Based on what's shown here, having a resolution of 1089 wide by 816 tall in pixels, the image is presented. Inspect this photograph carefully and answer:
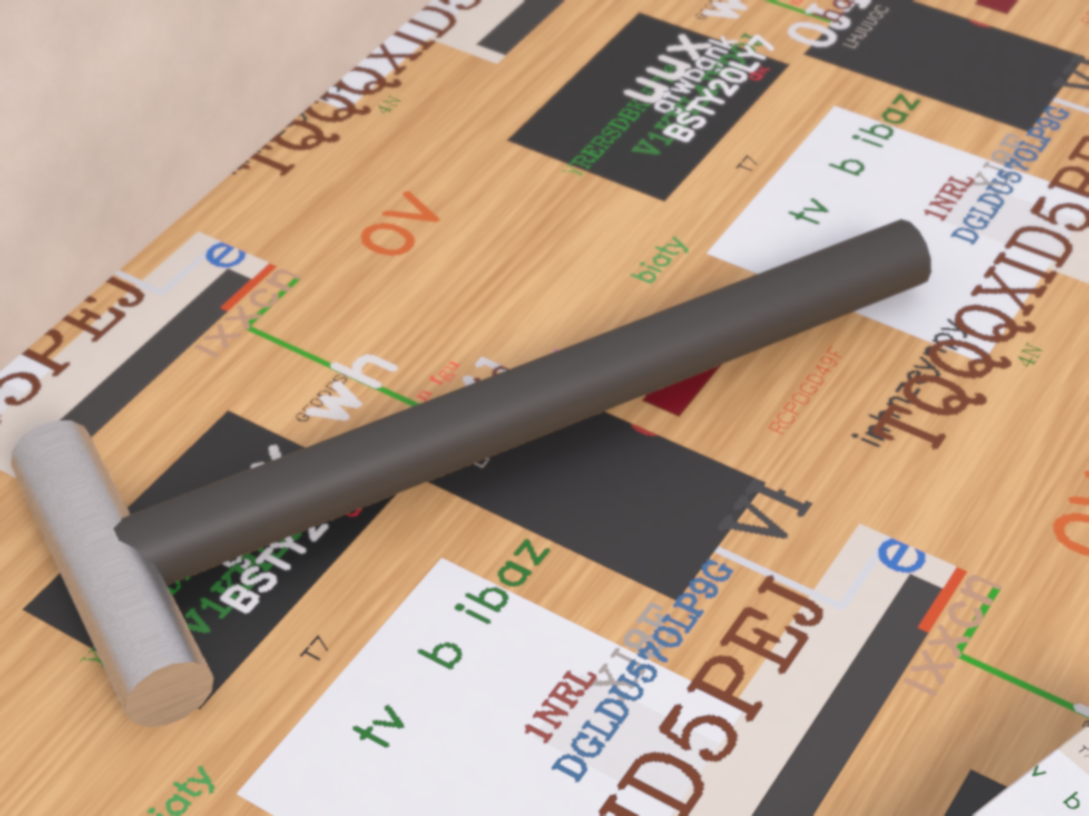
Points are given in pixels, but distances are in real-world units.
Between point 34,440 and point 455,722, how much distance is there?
0.166 m

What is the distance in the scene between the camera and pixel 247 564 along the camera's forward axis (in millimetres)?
625

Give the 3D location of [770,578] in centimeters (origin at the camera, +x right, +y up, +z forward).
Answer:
(7.1, -5.3, 61.8)

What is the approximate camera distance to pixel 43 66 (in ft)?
2.122

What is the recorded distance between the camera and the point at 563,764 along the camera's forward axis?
571mm

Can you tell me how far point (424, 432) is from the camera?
63.1cm

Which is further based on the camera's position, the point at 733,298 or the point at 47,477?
the point at 733,298

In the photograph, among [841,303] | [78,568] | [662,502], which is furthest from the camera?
[841,303]

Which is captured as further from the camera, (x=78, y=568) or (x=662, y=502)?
(x=662, y=502)

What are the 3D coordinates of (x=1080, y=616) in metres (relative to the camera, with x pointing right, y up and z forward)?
(0.164, -0.064, 0.605)

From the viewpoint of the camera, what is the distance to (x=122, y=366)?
68.9 centimetres

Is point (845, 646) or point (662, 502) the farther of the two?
point (662, 502)

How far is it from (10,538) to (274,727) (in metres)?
0.118

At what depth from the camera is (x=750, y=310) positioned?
26.31 inches

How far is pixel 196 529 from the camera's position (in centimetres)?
60.6

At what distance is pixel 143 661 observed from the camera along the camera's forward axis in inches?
22.34

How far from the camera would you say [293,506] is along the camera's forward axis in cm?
61.6

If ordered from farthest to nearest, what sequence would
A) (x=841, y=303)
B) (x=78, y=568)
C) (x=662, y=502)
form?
(x=841, y=303), (x=662, y=502), (x=78, y=568)

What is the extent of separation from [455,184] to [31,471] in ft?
0.691

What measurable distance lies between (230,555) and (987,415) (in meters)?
0.255

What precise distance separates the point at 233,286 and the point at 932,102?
28.6cm

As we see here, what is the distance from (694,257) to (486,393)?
0.121 m

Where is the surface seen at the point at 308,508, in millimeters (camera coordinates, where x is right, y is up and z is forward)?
(-74, -31, 618)
